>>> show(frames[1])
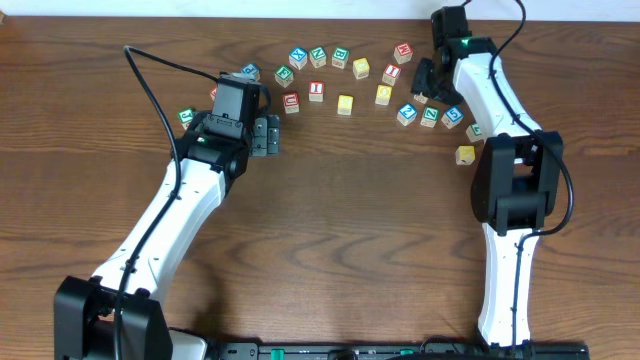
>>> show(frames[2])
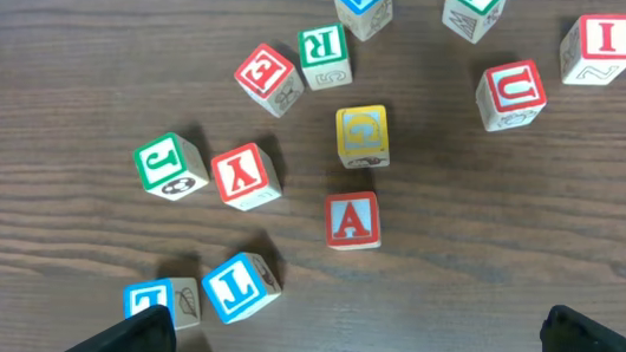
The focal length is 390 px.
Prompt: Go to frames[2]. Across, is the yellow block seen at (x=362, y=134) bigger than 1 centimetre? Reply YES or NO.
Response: YES.

